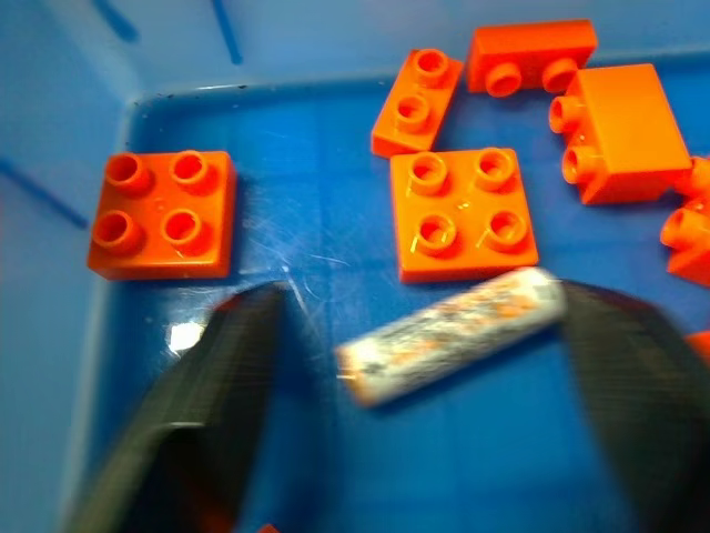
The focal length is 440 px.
Please determine how far apart the battery near 449,334 and the blue bin near 67,334 are.
Answer:
86 mm
Along the viewing direction, how far away is the battery near 449,334?
Answer:
95 mm
How far do you reckon the spot at pixel 357,210 is from the spot at pixel 666,420?
Answer:
80 mm
Of the spot at pixel 357,210 and the blue bin near 67,334, which is a longer way from the camera?
Answer:
the spot at pixel 357,210
As seen in the photo, which lies farther from the camera: the spot at pixel 681,491 or the spot at pixel 558,33?
Answer:
the spot at pixel 558,33
